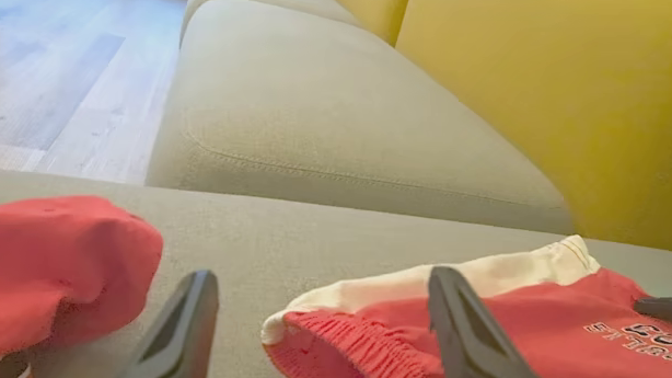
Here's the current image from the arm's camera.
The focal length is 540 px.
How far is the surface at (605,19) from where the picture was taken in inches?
The depth is 33.1 inches.

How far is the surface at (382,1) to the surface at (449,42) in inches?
That's roughly 23.1 inches.

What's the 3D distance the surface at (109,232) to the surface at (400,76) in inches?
37.7 inches

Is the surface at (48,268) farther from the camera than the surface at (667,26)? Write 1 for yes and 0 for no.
0

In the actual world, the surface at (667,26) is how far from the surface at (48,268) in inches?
The distance is about 31.4 inches.

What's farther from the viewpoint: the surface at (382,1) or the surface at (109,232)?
Probably the surface at (382,1).

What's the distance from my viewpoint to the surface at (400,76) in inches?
43.8 inches from the camera.

